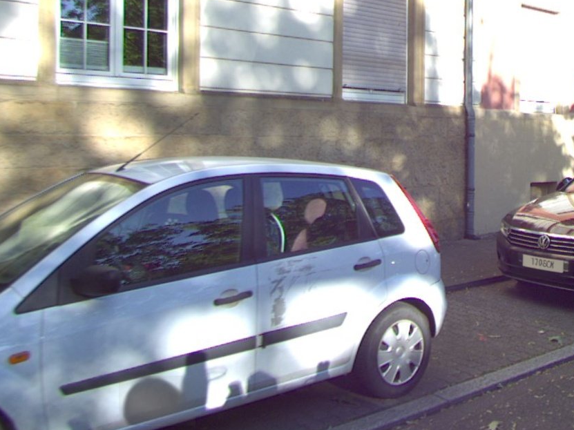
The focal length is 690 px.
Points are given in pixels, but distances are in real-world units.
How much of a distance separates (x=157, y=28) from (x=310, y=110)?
198cm

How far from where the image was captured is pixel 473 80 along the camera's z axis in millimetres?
9880

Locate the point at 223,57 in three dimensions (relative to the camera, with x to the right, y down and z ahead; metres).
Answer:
(-0.70, -1.70, 7.76)

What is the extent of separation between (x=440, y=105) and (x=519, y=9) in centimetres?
240

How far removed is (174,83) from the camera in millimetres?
7672

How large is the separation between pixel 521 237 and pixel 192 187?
4.19 metres

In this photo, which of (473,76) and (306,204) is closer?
(306,204)

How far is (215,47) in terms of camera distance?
25.2 ft

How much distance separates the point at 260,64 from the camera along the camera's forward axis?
7.97 metres

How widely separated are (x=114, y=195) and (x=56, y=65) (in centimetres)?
393

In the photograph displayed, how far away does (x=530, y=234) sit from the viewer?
668cm

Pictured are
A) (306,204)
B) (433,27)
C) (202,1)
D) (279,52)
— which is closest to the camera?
(306,204)

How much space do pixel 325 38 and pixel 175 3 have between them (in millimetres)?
1886

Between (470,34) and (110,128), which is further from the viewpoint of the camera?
(470,34)

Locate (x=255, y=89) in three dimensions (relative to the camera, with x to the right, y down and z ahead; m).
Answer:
(-0.35, -1.40, 8.02)

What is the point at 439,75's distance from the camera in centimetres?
959

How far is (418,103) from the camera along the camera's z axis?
930 cm

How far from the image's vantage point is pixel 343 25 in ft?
28.7

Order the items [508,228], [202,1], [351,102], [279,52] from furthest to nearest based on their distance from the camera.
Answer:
[351,102] → [279,52] → [202,1] → [508,228]

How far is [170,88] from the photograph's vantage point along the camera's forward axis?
763cm

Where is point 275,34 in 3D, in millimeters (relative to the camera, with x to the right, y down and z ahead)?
(-134, -2044, 8087)

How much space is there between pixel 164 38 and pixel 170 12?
0.96 feet

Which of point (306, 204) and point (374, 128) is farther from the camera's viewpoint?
point (374, 128)
